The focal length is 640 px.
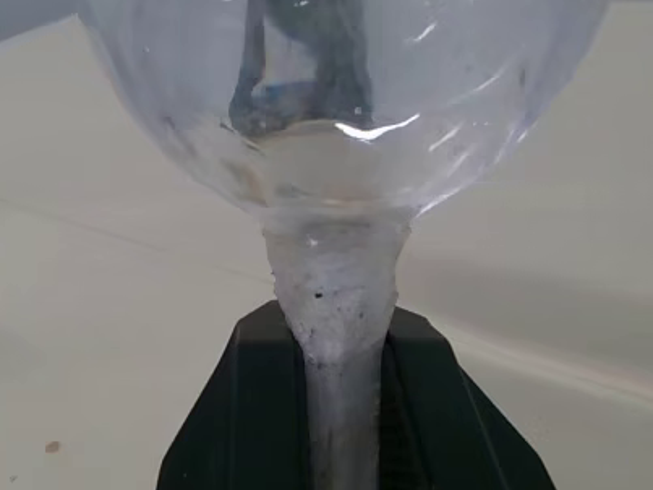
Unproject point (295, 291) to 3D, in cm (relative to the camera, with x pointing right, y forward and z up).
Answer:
(-0.4, 7.8, -0.6)

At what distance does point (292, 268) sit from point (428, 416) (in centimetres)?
2.4

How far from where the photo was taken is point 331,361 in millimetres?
74

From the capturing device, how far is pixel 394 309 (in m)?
0.082

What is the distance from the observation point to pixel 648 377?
0.173 m

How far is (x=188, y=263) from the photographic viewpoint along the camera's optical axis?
234 millimetres

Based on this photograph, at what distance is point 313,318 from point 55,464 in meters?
0.122

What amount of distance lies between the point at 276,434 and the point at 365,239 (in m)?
0.027

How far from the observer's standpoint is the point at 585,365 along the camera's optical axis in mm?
178

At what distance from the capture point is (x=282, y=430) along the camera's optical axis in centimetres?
6.4

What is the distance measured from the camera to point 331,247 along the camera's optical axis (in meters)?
0.077

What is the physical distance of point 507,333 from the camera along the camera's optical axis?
18.9 centimetres

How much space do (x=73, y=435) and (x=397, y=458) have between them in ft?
0.430

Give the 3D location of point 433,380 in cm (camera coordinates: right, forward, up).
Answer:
(1.2, 7.2, -1.5)

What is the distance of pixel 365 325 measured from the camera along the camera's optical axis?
2.97 inches

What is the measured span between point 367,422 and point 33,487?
0.121 metres

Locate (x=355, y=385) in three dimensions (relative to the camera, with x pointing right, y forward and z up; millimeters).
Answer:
(3, 74, -16)
